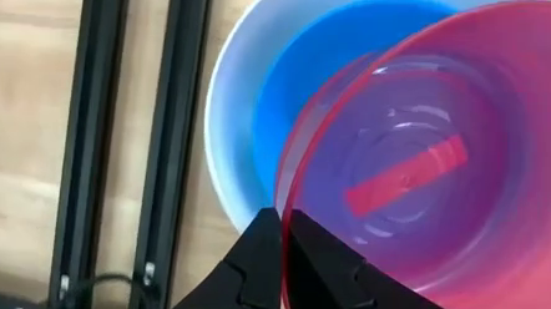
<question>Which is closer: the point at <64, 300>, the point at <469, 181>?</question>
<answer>point at <469, 181></answer>
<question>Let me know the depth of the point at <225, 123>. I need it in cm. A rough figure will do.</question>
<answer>19</answer>
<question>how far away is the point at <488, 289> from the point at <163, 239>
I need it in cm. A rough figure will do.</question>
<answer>17</answer>
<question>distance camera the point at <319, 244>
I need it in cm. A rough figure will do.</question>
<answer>8</answer>
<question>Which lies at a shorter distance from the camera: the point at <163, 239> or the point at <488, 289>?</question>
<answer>point at <488, 289></answer>
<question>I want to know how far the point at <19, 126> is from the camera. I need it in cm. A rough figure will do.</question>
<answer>26</answer>
